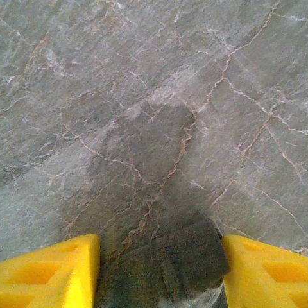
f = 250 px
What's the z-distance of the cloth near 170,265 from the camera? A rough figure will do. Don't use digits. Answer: eighty-nine millimetres
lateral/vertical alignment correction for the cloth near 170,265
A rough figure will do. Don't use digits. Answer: three millimetres right / three millimetres down
